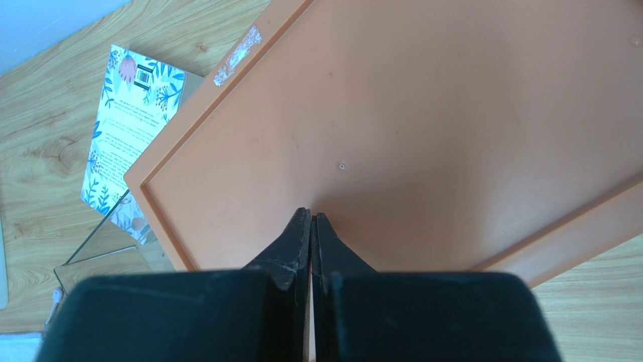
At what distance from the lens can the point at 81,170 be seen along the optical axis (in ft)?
1.459

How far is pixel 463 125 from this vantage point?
12.7 centimetres

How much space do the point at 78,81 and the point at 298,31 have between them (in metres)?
0.429

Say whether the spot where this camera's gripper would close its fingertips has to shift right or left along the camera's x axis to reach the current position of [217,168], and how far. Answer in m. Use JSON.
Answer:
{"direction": "left", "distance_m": 0.053}

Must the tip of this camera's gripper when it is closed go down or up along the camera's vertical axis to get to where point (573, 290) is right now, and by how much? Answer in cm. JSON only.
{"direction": "down", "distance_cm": 6.4}

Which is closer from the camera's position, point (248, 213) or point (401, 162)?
point (401, 162)

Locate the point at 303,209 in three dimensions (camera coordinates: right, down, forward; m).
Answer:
(-0.006, 0.013, 0.142)

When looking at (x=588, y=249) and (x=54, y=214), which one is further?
(x=54, y=214)

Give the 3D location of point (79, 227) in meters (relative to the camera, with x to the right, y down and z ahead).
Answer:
(-0.339, 0.067, 0.456)

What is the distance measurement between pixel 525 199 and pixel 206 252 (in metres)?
0.156

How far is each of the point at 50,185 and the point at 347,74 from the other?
53.0 cm

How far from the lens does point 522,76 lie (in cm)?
11.8

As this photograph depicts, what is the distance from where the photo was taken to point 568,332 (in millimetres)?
239

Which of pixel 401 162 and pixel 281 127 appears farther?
pixel 281 127

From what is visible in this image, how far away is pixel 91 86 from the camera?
42.4cm

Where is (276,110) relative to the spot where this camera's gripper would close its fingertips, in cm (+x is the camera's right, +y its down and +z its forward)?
(-1.9, -5.1, 0.8)

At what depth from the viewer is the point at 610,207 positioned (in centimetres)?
10.9

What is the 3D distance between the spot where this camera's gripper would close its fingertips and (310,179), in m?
0.018

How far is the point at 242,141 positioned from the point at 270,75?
0.117ft

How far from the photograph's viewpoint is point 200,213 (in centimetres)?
18.1

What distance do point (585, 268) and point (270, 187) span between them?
237 mm

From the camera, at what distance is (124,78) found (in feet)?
1.204

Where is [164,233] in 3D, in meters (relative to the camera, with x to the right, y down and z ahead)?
(-0.089, 0.031, 0.188)

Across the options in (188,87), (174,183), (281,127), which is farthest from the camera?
(188,87)

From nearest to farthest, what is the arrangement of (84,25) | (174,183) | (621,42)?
(621,42)
(174,183)
(84,25)

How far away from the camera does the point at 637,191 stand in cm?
10.6

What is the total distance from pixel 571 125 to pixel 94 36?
0.513m
